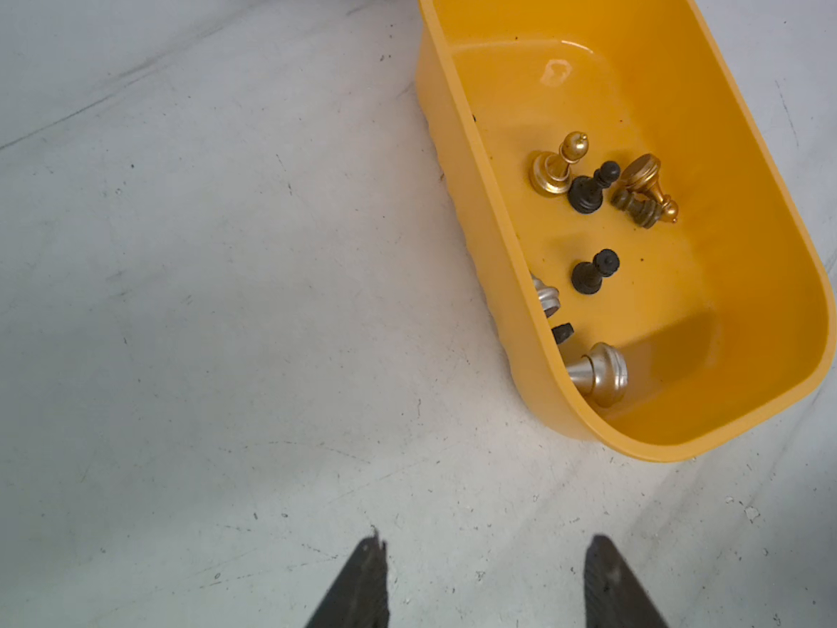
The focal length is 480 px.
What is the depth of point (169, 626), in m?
0.17
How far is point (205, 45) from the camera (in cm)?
23.0
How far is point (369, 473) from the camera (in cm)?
20.0
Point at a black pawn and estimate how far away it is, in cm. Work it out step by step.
Pixel: (587, 276)
Endpoints: (576, 289), (612, 250)
Span in the image = √((612 − 576)² + (289 − 250)²) = 53 px
True span ≈ 2.8 cm
Depth = focal length × true span ÷ span in the image = 480 × 2.8 ÷ 53 = 25.4 cm
